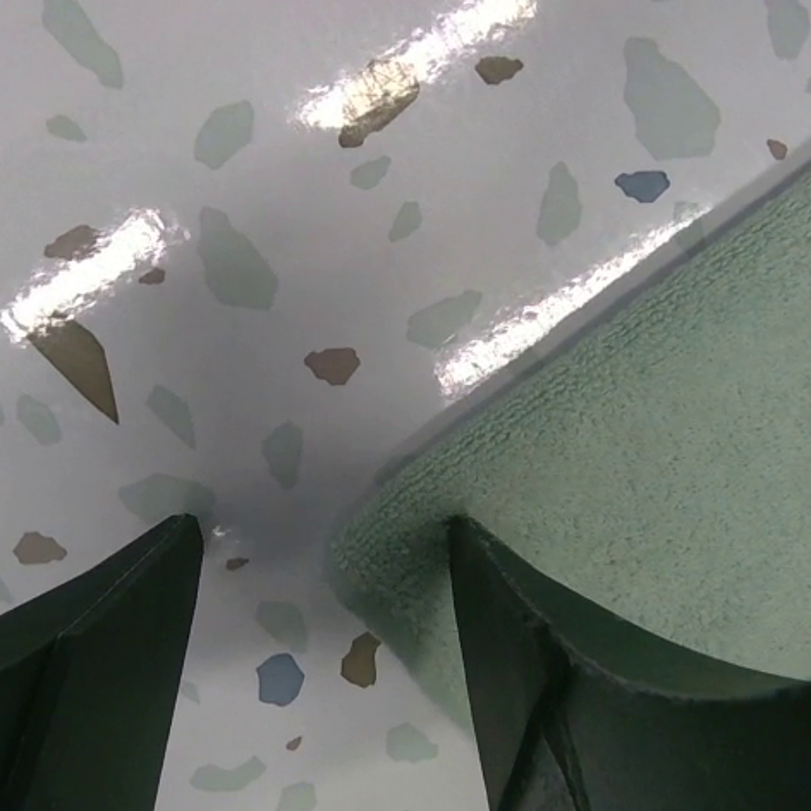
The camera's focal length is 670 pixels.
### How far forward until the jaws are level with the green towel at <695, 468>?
1.5 cm

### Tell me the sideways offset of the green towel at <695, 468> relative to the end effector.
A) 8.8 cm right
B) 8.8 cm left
A) 8.8 cm right

